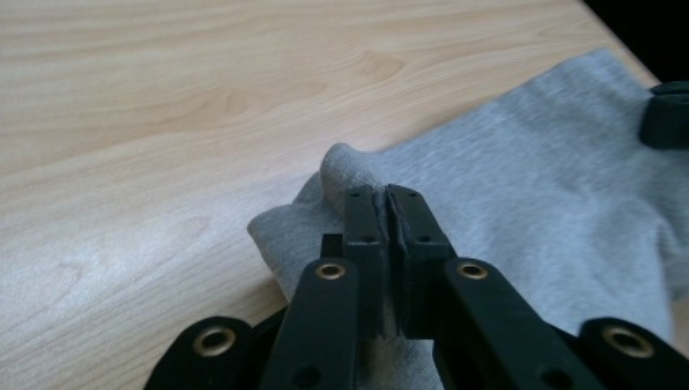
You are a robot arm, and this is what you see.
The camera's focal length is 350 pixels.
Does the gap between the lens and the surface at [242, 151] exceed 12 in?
no
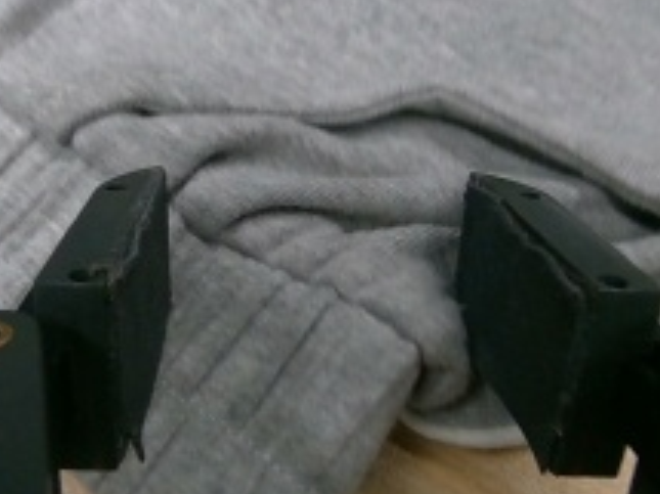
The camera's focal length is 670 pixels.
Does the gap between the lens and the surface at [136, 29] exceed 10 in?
no
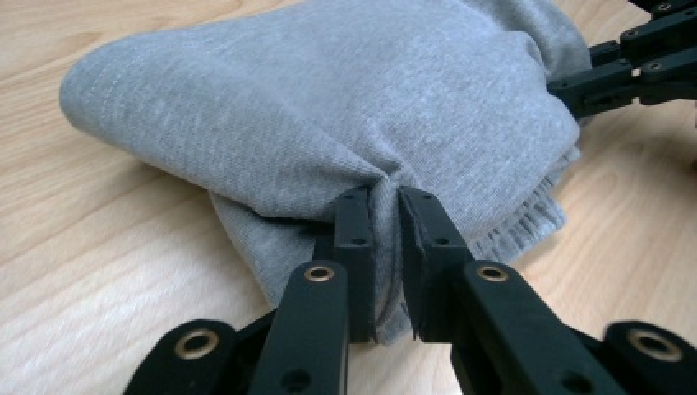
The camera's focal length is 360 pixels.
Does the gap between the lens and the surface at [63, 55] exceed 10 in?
no
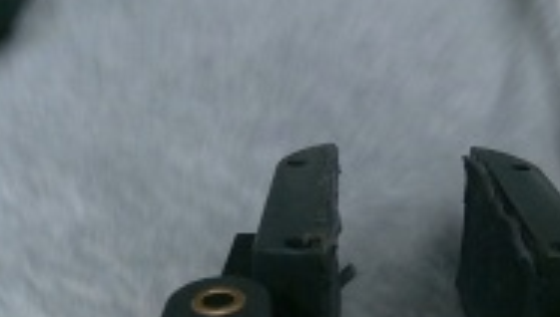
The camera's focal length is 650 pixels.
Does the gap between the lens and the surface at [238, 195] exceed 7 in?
no
